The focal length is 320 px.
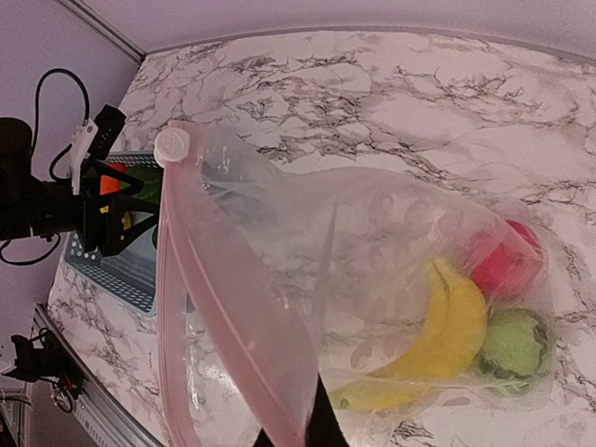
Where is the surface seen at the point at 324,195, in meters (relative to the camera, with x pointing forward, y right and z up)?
(0.377, 0.040, 0.030)

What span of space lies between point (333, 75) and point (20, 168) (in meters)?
0.402

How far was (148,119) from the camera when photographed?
1.961 ft

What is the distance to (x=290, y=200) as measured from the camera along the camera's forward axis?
392 millimetres

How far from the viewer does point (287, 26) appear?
0.505 metres

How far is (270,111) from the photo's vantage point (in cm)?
45.6

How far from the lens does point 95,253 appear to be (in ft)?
1.731

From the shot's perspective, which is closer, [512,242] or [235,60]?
[512,242]

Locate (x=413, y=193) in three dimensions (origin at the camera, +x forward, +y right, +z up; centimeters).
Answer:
(33.0, 13.4, 3.0)

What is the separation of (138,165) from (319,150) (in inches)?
11.75

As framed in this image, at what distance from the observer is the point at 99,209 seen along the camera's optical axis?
0.285 m

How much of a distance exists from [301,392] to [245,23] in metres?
0.629

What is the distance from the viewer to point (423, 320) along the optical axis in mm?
280

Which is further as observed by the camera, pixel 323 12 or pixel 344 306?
pixel 323 12

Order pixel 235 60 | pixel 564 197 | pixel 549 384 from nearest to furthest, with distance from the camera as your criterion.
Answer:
pixel 549 384
pixel 564 197
pixel 235 60

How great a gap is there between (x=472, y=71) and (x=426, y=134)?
0.391ft

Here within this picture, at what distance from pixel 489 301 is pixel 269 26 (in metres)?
0.555

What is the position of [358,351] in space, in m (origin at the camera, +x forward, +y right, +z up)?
(0.301, 0.069, -0.132)

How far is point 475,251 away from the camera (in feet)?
0.911

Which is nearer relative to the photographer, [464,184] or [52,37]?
[464,184]

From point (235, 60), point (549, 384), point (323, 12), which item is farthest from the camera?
point (235, 60)

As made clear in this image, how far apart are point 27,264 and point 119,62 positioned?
582 mm

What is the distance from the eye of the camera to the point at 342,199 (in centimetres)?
36.5
